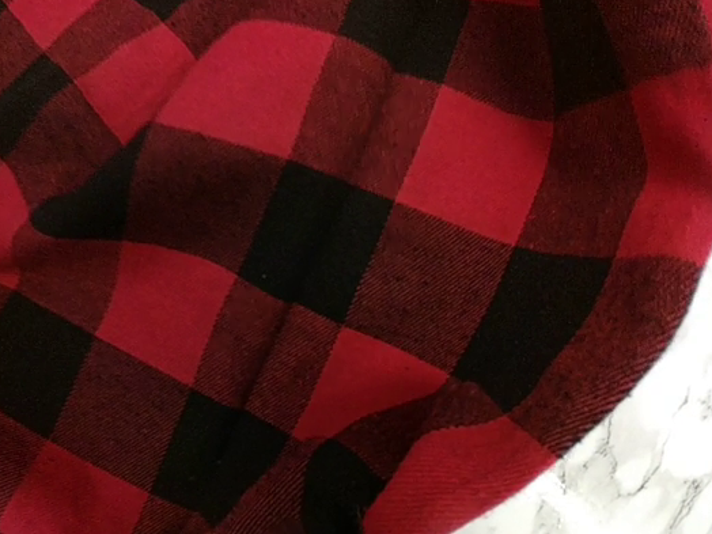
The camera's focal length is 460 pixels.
Can you tell how far the spot at pixel 41,50 is from the camera? (in metres) Leave out the unit. -> 0.139
how far is the spot at pixel 279,60 from the spot at pixel 325,90 in real life
(in metres) Leave out the unit. -> 0.018
How far does the spot at pixel 325,90 lie from the point of view of this shot? (in metres) Leave out the unit. -> 0.131
Checking: how far is the spot at pixel 279,60 from my camera right now? (in metres) Leave out the unit. -> 0.130
Tell me the distance between the camera and the spot at pixel 287,203. (in metres) Leave out the unit. -> 0.132
Need depth of the spot at pixel 11,300 from the camera. (in metres) Leave out the unit. -> 0.128
From this vantage point, how far off is the spot at pixel 22,184? (in metres) Leave out the unit. -> 0.132
Could you tell me how far apart the spot at pixel 89,330 and the spot at pixel 22,184 really are? (in metres) Leave out the unit. -> 0.060
